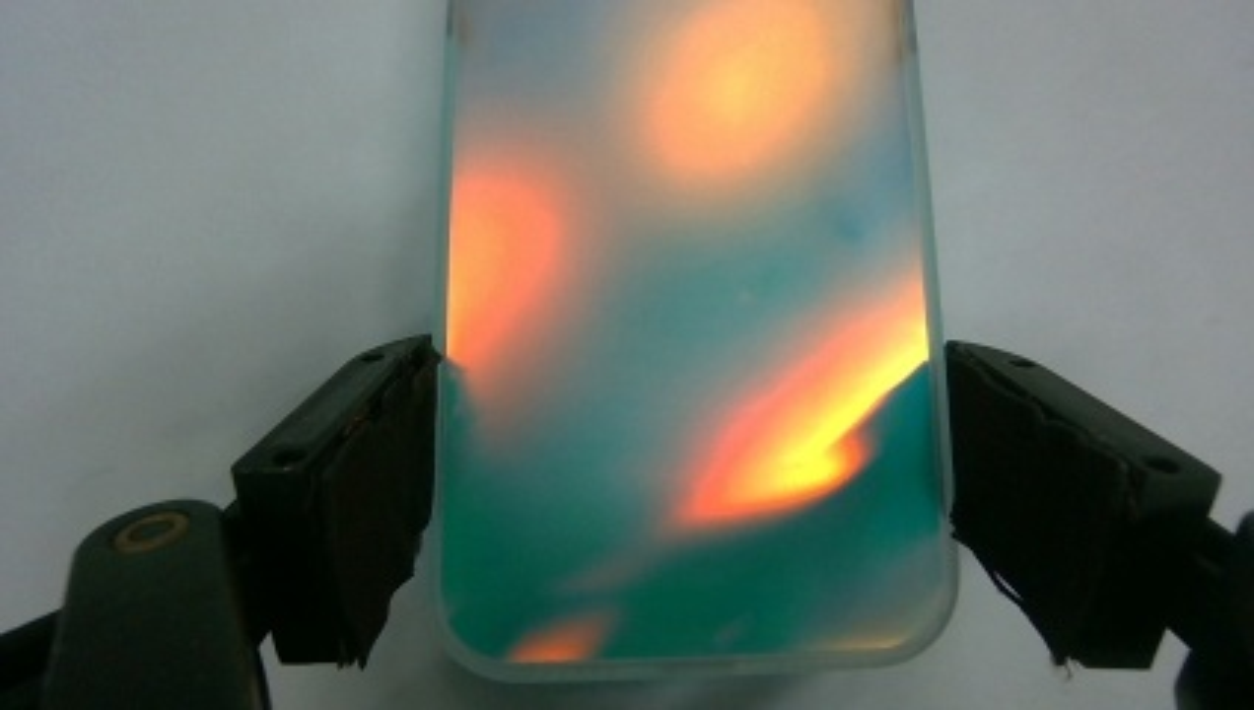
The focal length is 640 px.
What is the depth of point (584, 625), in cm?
8.1
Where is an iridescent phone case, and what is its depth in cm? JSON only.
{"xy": [693, 397], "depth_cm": 8.3}
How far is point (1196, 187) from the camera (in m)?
0.115
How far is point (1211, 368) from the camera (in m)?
0.111
